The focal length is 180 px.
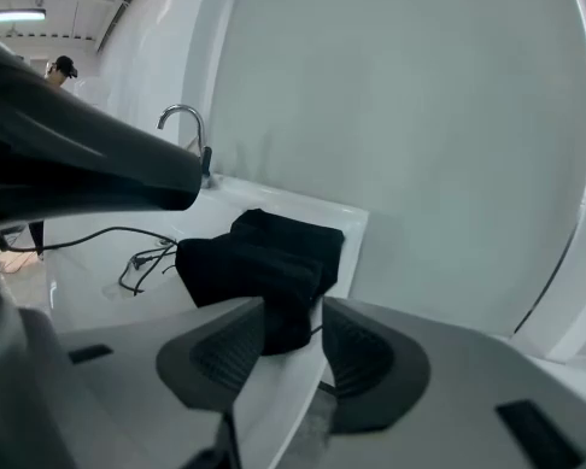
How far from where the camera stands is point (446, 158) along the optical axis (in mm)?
394

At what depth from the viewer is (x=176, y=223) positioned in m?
0.546

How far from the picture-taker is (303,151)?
22.24 inches

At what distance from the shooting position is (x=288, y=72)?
18.83 inches

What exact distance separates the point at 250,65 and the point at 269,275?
0.782m

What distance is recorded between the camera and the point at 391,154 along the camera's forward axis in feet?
1.506

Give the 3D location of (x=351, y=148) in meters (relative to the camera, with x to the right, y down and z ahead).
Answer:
(0.180, -0.256, 0.500)

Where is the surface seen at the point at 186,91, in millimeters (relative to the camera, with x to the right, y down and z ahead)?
(-446, -580, 544)

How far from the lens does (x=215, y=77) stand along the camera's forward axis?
58.7 cm

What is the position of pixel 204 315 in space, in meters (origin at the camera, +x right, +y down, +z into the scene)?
(-0.045, 0.042, 0.086)

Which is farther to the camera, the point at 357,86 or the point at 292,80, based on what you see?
the point at 292,80

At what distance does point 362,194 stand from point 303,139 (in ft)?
0.872

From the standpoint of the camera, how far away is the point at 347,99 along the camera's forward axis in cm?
44.5

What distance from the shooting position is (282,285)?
160 millimetres

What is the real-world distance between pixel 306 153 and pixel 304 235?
34.1 cm

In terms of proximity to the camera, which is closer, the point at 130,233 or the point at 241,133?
the point at 130,233

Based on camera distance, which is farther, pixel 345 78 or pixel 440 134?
pixel 345 78

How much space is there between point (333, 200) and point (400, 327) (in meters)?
0.540

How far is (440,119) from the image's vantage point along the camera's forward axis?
0.361 meters

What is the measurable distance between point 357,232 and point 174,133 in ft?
2.645

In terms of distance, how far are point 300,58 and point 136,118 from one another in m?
1.010
